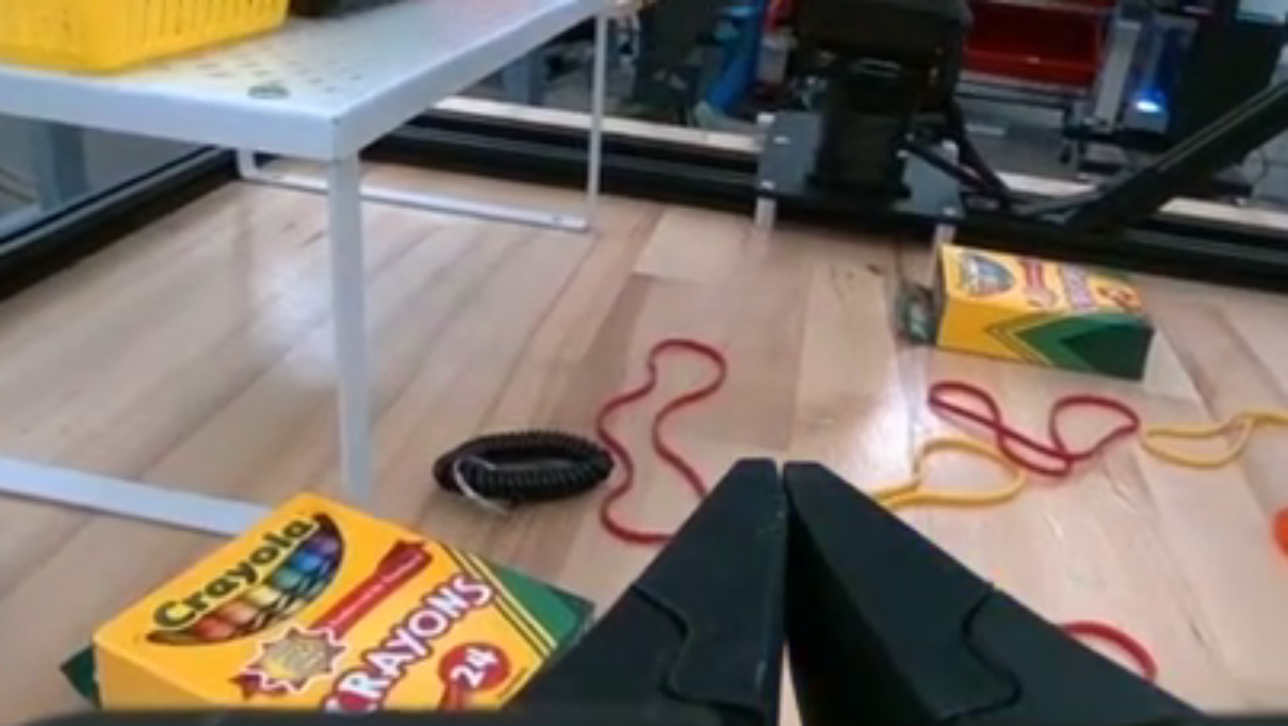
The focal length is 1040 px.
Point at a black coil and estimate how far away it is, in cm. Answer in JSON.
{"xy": [522, 468], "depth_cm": 35.0}
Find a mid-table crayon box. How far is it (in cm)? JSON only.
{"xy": [337, 615], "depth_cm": 25.3}
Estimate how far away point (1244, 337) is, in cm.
54.5
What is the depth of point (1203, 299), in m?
0.587
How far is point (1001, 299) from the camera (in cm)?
48.7
